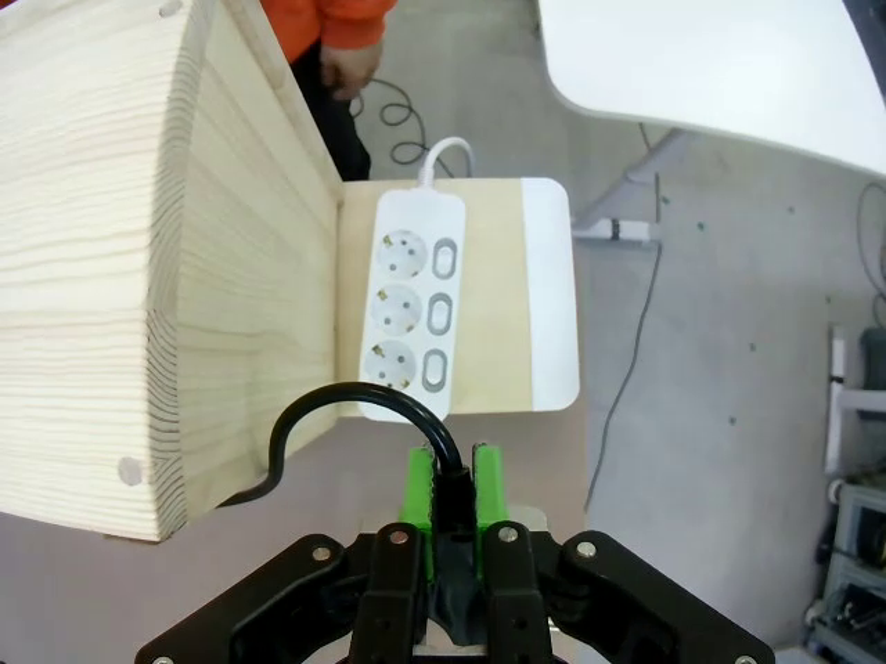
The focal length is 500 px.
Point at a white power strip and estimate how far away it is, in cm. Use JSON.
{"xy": [410, 324], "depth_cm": 37.1}
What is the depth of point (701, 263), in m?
1.427
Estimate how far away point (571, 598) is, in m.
0.096
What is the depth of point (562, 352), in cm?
41.3
